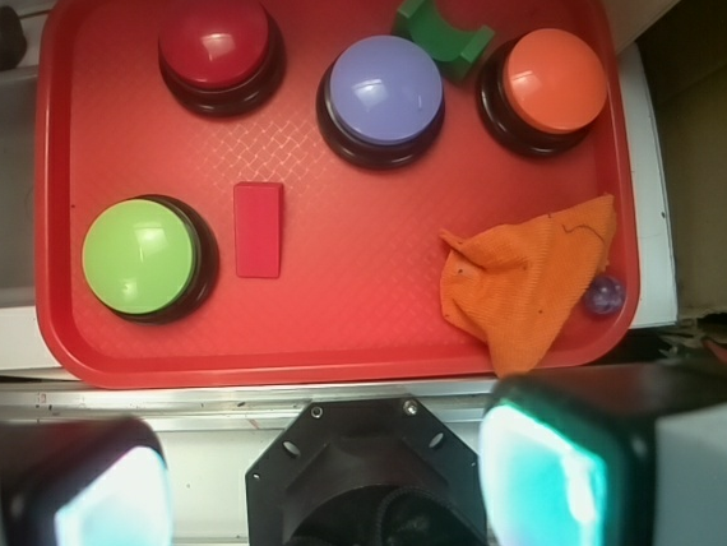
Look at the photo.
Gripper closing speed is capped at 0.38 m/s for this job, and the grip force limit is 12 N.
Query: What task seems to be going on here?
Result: A gripper is held over a tray of assorted objects, perhaps to press or pick up one of them.
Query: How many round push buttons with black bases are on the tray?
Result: Four
Query: Where along the depth axis is the red tray at 327,338, counting from the camera, in cm? Round it.
Result: 29 cm
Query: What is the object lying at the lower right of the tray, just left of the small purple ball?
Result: It is a crumpled orange cloth.
Query: Let me know the depth of the crumpled orange cloth at 528,282. In cm, please. Round it.
Result: 25 cm
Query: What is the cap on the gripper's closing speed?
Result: 0.38 m/s
